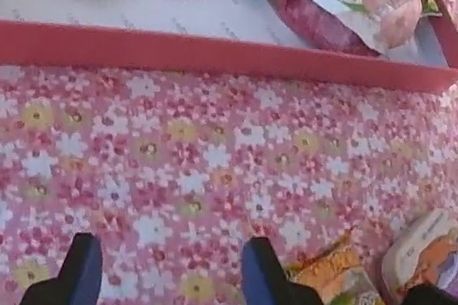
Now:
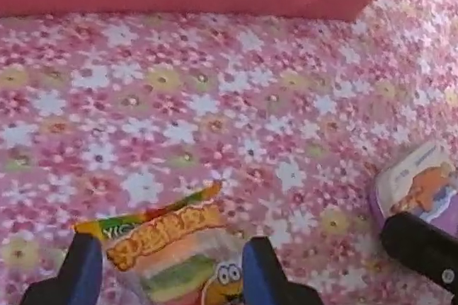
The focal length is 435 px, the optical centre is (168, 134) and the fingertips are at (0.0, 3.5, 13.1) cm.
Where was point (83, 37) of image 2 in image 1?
[238, 97]
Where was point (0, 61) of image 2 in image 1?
[169, 113]
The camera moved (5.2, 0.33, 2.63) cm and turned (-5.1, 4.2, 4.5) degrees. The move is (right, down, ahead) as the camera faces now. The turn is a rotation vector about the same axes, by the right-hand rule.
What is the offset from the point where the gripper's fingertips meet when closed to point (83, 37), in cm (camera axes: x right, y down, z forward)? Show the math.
Match in image 1: (238, 97)
Lens distortion: small
Without the rotation = (238, 97) rotated by (5.1, -4.2, -4.5) degrees = (202, 54)
Shift in x = 202 - 83 = 119 px
Pixels from centre = 202 - 168 = 34 px
Depth = (focal length * move right - pixels from centre * move ahead) / shift = (435 * 5.2 - 34 * 2.63) / 119 = (2262 - 89.42) / 119 = 2172.58 / 119 = 18.3 cm
Right of the camera: about -3.7 cm
Down from the camera: about -4.2 cm
From the fingertips = (right, down, depth) - fingertips = (-3.7, -4.2, 18.3) - (0.0, 3.5, 13.1) = (-3.7, -7.7, 5.2) cm
Would the fingertips close on that exact spot? no
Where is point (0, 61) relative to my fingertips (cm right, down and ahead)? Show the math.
Match in image 1: (169, 113)
Lens distortion: too large to triangulate
Estimated depth: about 16.3 cm
Right of the camera: about -6.7 cm
Down from the camera: about -2.9 cm
From the fingertips = (right, down, depth) - fingertips = (-6.7, -2.9, 16.3) - (0.0, 3.5, 13.1) = (-6.7, -6.4, 3.2) cm
Would the fingertips close on that exact spot? no
